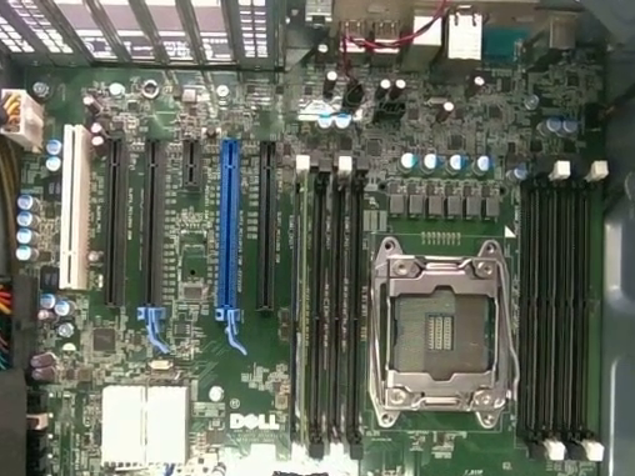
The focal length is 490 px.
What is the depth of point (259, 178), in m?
0.269
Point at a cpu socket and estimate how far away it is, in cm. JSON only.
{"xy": [443, 352], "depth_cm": 26.8}
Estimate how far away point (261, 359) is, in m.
0.269
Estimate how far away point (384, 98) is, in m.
0.271
